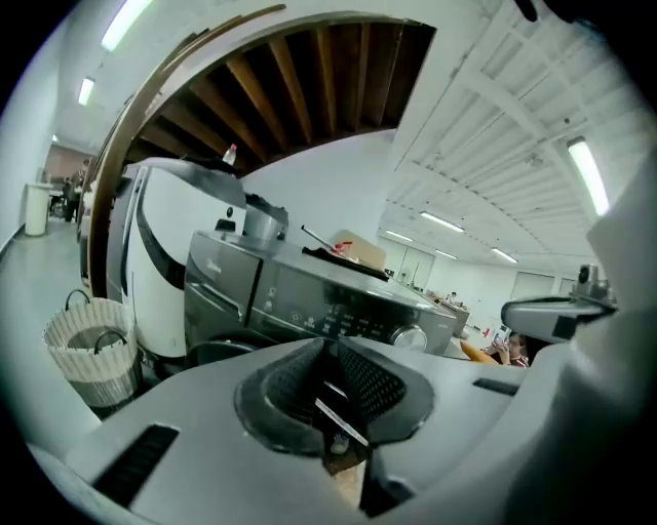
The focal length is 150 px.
Of the surface at 462,231 and the surface at 391,223, the one nearer the lens is the surface at 462,231.
The range from the camera to the surface at 420,178 is 2.3 m.
In terms of distance to the camera, between the surface at 463,205 and the surface at 303,189 the larger belongs to the surface at 463,205.
